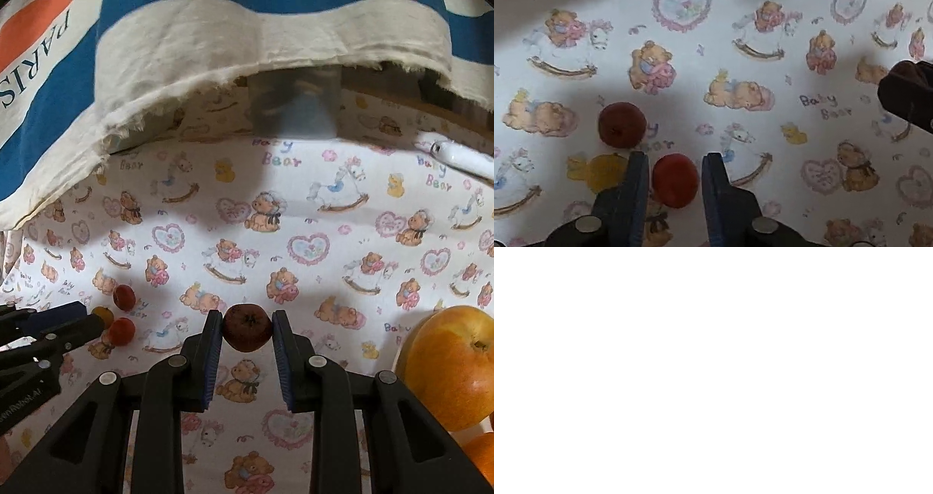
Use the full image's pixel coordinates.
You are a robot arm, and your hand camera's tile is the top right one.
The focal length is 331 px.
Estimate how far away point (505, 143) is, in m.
0.184
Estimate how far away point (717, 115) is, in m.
0.209
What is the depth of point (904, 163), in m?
0.178
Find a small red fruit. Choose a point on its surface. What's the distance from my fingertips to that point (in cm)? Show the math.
Where the fingertips would meet: at (669, 162), depth: about 13.1 cm
Small red fruit: at (674, 180), depth: about 15.3 cm
Forward = object depth - fingertip depth = 15.3 - 13.1 = 2.2 cm
Right of the fingertips: about 0.2 cm
Down from the fingertips: about 1.5 cm
Straight-line distance = sqrt(forward^2 + right^2 + down^2) = sqrt(2.2^2 + 0.2^2 + 1.5^2) = 2.7 cm
